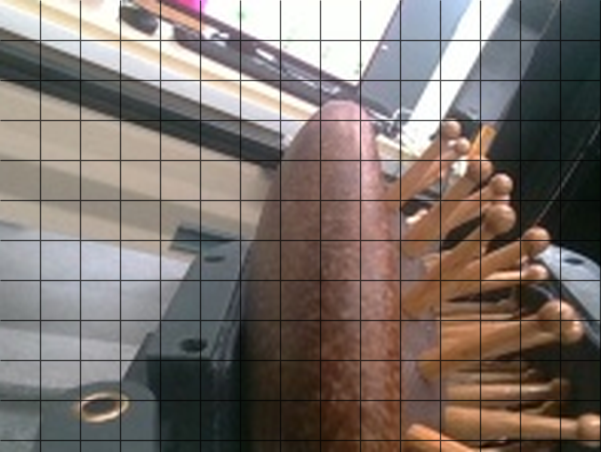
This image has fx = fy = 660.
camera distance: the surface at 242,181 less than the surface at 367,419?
no
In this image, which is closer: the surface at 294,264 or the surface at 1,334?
the surface at 294,264
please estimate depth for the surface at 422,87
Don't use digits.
sixteen feet
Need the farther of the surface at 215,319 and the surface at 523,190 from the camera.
the surface at 523,190
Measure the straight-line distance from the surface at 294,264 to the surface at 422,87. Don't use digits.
seventeen feet
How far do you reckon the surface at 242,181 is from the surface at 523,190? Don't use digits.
two feet
